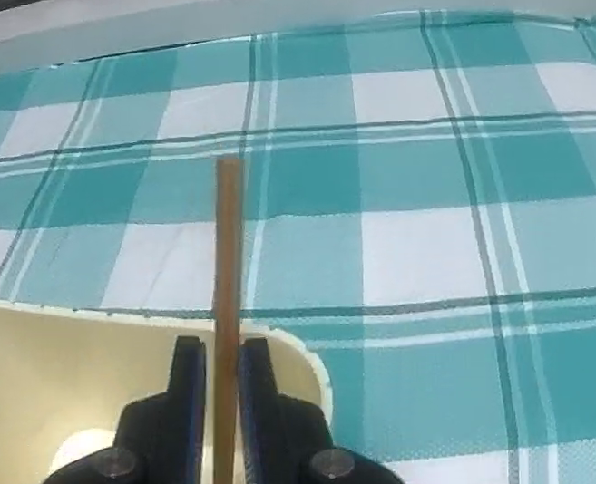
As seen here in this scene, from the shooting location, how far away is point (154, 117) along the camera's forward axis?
1.584 ft

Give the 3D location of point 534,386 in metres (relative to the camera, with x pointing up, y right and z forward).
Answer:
(-0.080, 0.132, 0.282)

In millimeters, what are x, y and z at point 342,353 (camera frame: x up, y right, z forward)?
(-63, 26, 313)

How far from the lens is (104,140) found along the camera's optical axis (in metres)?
0.469

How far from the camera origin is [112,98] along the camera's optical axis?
51.4 cm

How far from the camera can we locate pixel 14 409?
0.229 meters

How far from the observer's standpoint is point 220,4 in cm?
52.2

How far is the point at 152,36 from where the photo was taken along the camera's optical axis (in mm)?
547

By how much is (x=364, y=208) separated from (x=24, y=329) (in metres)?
0.245

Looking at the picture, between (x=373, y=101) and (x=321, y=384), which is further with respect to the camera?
(x=373, y=101)

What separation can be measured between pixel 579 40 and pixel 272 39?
1.057 ft

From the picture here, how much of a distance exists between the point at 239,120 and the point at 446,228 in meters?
0.204

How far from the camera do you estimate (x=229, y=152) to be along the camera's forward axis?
1.437 ft

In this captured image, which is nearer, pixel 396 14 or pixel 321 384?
pixel 321 384

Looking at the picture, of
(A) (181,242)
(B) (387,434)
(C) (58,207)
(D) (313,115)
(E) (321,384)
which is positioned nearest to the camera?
(E) (321,384)

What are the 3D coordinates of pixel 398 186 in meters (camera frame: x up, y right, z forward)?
(0.039, 0.072, 0.394)

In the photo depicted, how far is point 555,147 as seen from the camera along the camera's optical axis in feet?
1.316

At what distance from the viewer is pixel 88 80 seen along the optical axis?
538 millimetres

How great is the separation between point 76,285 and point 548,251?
318 mm

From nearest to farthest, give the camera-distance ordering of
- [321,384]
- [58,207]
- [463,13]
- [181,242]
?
[321,384] < [181,242] < [58,207] < [463,13]

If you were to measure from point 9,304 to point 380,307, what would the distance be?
21.0 centimetres

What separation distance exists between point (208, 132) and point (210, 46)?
0.142 meters

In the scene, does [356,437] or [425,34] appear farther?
[425,34]
